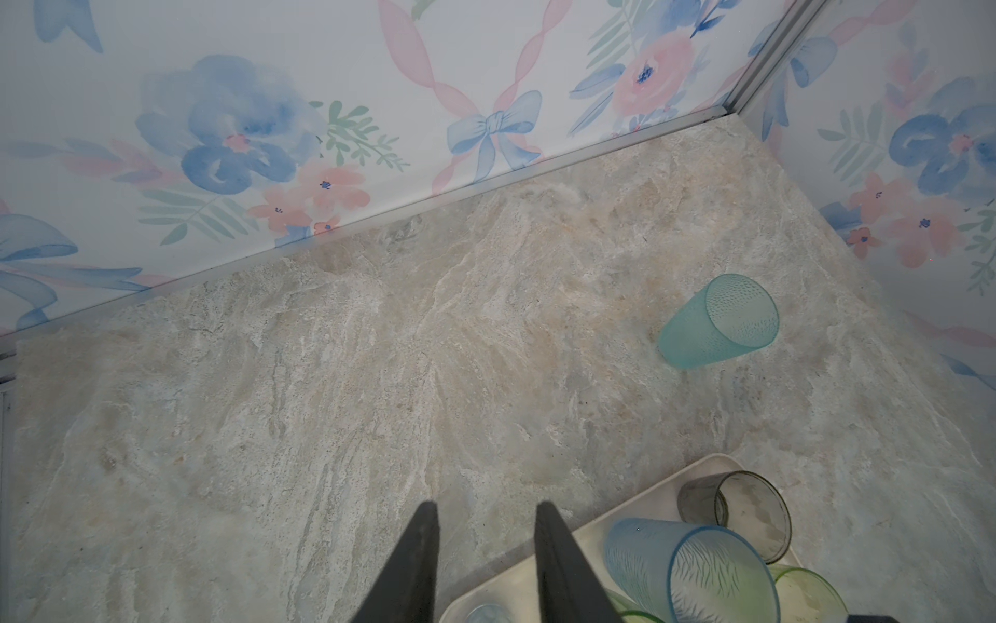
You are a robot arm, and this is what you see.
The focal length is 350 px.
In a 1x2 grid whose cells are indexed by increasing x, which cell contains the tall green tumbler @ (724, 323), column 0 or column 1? Column 1
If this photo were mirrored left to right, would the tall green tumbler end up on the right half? No
